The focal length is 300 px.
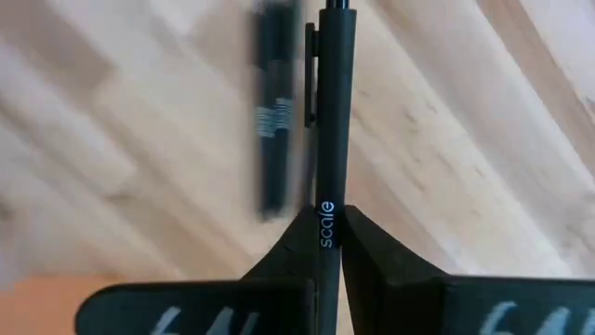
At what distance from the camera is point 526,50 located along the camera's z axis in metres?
0.173

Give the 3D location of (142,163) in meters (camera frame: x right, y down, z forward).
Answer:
(-0.111, -0.003, 0.207)

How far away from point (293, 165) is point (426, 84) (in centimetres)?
9.7

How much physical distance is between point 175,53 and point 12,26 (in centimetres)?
10.1

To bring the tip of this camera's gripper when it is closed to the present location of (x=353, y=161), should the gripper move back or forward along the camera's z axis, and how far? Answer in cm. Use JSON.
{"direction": "forward", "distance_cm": 9.0}

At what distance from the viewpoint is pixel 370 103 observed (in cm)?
18.7

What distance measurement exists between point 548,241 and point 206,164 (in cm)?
24.7

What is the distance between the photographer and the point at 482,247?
0.708 ft

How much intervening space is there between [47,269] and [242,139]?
19.9 centimetres

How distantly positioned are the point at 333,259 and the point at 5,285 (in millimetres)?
307

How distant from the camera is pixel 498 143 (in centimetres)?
19.1

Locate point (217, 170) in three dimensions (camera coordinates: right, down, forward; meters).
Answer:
(-0.058, 0.002, 0.207)

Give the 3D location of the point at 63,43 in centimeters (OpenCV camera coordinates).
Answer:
(-14.8, -7.7, 18.4)

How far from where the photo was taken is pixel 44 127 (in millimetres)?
202

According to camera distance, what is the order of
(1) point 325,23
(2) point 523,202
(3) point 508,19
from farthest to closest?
(2) point 523,202
(3) point 508,19
(1) point 325,23

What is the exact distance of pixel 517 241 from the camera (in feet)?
0.699

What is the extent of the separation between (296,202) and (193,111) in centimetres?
9.1

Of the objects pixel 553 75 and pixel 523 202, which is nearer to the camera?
pixel 553 75

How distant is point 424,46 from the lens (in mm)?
175

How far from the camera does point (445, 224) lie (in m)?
0.211

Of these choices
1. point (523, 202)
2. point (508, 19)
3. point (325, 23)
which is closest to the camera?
point (325, 23)

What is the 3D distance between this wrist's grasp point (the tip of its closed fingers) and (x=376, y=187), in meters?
0.104

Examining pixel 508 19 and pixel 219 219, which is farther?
pixel 219 219

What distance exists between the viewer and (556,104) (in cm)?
18.2

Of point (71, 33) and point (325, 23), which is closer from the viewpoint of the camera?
point (325, 23)

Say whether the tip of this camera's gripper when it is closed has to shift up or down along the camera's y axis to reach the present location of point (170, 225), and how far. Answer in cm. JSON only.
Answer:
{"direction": "down", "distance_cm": 2.4}

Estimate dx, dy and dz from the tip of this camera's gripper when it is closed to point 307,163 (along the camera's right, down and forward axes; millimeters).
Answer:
(-7, -22, 92)
